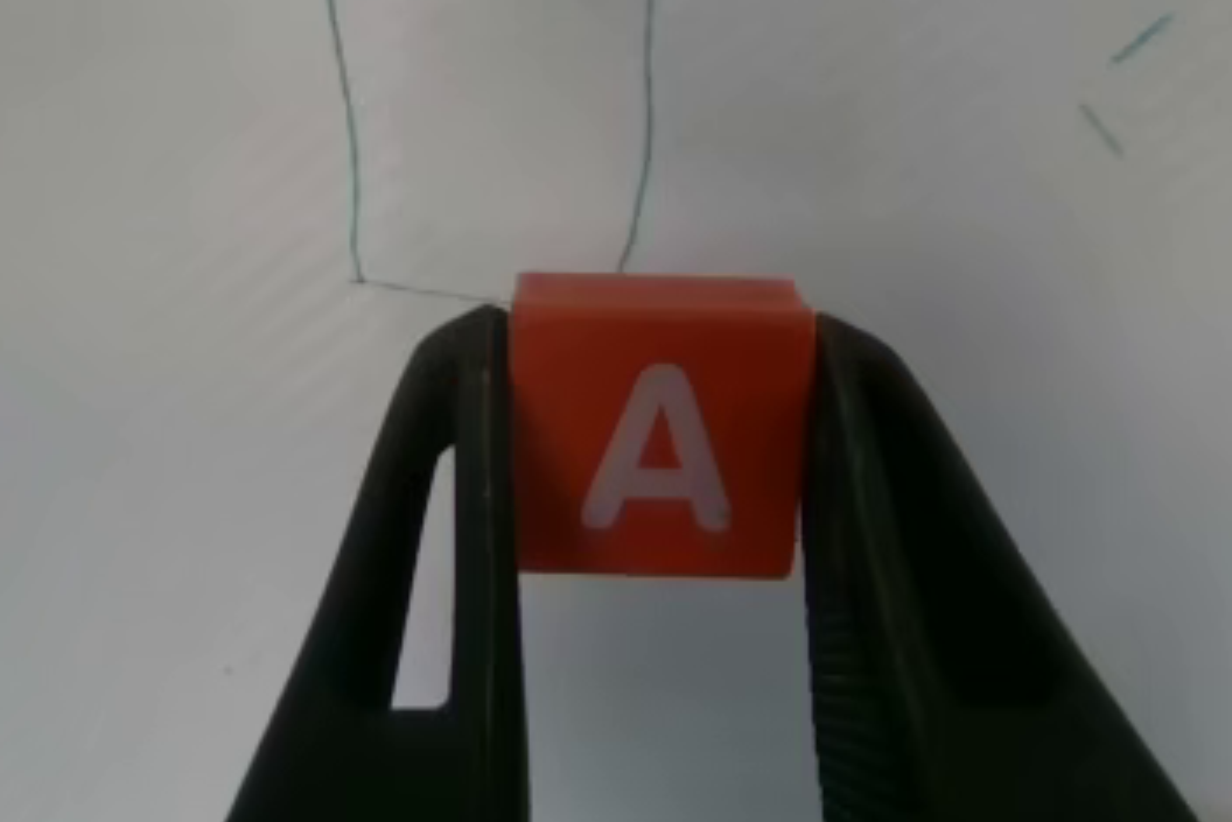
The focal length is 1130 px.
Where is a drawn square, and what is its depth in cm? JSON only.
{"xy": [491, 127], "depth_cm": 17.3}
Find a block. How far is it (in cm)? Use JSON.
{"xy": [659, 424], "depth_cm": 11.2}
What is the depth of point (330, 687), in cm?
8.1
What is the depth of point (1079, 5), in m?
0.167
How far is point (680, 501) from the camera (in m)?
0.114
